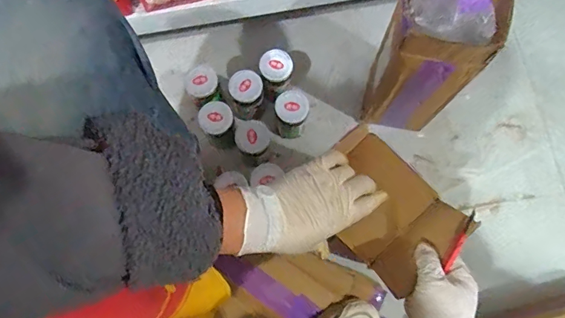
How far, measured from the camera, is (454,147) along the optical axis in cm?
85.6

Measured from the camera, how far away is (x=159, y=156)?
13.12 inches

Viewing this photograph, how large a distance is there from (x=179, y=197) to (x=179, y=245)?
0.039 meters

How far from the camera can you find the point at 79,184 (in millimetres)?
298

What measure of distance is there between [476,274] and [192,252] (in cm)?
62.6

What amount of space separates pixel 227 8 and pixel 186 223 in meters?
0.488

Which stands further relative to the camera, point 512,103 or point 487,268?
point 512,103

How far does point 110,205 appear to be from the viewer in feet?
1.027

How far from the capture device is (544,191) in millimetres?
836

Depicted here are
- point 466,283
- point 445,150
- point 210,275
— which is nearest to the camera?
point 466,283

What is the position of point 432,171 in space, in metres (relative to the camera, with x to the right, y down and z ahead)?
(0.290, 0.025, 0.841)

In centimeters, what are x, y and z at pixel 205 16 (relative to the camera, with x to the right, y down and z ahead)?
(-13.0, -24.0, 73.0)

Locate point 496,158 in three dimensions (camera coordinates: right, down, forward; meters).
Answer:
(0.421, -0.001, 0.853)

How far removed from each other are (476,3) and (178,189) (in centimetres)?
39.7

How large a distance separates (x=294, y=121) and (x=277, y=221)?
359 millimetres

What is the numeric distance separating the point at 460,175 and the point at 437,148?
0.068 metres

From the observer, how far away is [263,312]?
28.61 inches

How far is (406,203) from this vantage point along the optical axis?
0.519m

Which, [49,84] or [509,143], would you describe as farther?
[509,143]

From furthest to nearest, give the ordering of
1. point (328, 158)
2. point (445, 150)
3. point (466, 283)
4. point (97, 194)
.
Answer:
point (445, 150) → point (328, 158) → point (466, 283) → point (97, 194)

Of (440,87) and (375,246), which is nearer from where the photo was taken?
(375,246)

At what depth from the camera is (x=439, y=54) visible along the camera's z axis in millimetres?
543

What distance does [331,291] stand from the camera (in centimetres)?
75.6
